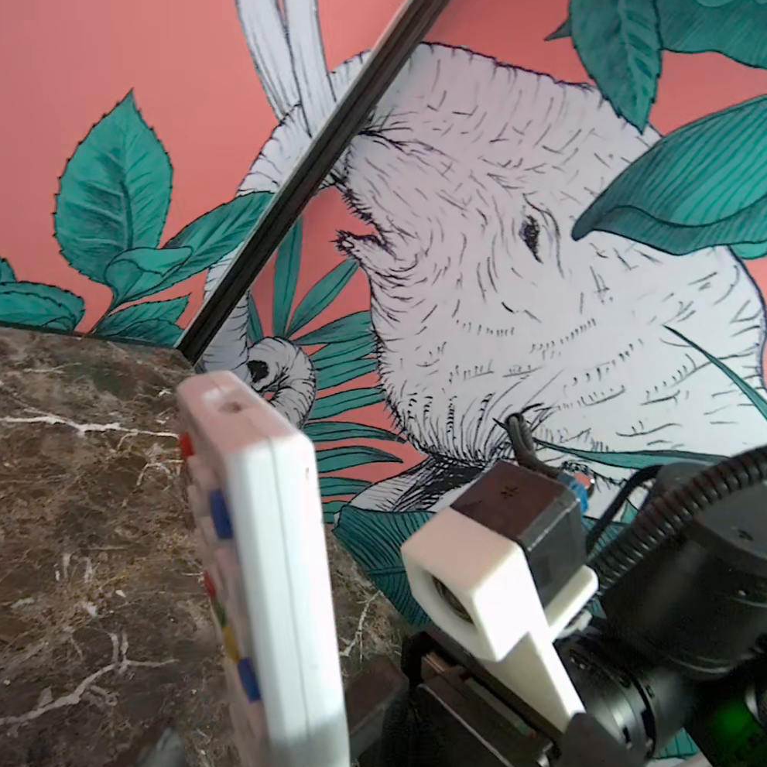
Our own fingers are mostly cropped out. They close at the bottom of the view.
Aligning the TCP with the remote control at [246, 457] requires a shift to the left.
